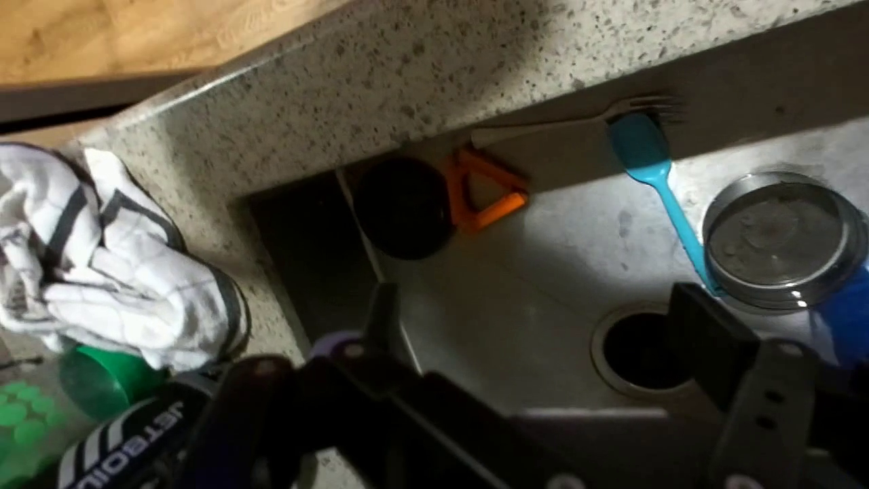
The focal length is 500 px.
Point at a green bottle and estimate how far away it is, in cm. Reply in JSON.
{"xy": [77, 391], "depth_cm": 43.9}
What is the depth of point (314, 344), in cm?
44.9
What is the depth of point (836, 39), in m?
0.35
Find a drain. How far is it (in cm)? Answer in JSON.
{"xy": [641, 369], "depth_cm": 50.2}
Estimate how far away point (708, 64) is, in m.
0.39
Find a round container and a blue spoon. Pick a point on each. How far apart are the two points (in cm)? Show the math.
Round container: at (785, 240), depth ≈ 39.8 cm
Blue spoon: at (638, 141), depth ≈ 41.4 cm
Gap across the image ≈ 13.8 cm
Depth gap = 41.4 - 39.8 = 1.6 cm
Total distance = √(gap across the image² + depth gap²) = √(13.8² + 1.6²) = 13.9 cm
